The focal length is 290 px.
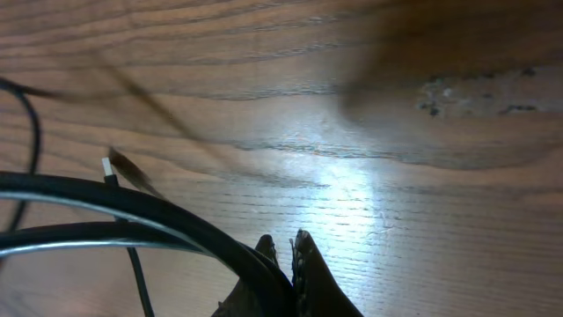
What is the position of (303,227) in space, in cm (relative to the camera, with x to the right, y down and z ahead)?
(1.4, 3.9, 15.8)

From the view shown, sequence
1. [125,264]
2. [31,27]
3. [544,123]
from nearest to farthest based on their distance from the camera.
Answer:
[544,123], [31,27], [125,264]

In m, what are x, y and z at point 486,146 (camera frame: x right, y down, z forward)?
(0.080, -0.004, 0.110)

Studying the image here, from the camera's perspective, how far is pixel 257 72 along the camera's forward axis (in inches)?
5.00

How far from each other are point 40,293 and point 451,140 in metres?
0.463

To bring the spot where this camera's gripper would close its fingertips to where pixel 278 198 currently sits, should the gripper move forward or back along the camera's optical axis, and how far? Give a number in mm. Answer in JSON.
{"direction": "forward", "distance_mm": 60}

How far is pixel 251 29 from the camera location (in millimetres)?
119

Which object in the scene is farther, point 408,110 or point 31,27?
point 31,27

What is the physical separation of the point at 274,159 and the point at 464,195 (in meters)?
0.086

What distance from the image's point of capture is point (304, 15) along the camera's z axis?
11.0 cm

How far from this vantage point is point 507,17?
0.298 ft

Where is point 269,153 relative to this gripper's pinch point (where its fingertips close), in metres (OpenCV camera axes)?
(-0.004, -0.037, 0.049)

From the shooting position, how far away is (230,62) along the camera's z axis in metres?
0.129

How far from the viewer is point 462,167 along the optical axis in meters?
0.116

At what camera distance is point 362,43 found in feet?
0.354

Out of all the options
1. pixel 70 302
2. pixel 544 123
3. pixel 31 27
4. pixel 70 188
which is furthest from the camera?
pixel 70 302

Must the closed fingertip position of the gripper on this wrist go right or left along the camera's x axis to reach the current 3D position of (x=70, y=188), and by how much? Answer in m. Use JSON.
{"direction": "left", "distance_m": 0.045}

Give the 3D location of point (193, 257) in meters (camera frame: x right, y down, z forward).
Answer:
(-0.061, 0.072, 0.205)

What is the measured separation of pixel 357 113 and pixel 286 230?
3.13 inches

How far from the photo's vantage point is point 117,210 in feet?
0.206

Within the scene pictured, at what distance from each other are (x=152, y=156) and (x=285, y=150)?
3.39 inches

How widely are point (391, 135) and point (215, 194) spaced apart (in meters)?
0.103

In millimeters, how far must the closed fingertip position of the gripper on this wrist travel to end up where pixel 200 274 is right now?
141

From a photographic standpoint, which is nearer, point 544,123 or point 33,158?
point 544,123

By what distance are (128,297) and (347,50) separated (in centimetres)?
29.1

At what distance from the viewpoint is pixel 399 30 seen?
102 mm

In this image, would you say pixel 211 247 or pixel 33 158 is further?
pixel 33 158
